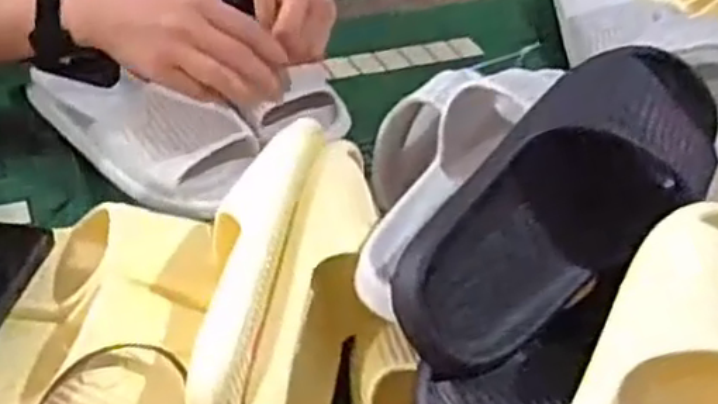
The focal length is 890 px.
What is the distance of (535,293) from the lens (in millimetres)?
529

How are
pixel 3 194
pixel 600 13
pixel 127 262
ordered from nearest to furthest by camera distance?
pixel 127 262, pixel 3 194, pixel 600 13

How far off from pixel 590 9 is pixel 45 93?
22.32 inches

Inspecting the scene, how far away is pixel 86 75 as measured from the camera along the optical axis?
79.0 cm

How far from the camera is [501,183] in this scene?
537mm

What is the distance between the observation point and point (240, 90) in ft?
2.297

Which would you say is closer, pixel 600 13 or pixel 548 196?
pixel 548 196

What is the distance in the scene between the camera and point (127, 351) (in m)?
0.531

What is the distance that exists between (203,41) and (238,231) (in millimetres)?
207

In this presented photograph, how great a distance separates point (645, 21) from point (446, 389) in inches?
18.31

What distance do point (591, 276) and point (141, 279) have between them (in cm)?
28.9

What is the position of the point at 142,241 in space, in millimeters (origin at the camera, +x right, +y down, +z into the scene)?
(-149, 27, 610)

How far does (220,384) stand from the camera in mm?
498

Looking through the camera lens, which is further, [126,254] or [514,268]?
[126,254]

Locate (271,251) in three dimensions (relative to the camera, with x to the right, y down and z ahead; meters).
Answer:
(-0.054, 0.030, 0.547)

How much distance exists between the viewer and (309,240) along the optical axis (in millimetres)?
569

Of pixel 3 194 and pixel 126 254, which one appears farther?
pixel 3 194

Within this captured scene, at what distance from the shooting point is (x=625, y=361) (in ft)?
1.418

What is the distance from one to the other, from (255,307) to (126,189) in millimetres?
259

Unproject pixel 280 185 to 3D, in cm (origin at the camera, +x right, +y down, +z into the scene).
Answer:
(-5.1, -1.1, 58.5)

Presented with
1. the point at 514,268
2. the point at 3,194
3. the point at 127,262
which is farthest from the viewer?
the point at 3,194

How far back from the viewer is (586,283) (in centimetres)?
54.6

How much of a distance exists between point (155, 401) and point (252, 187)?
14.6 cm
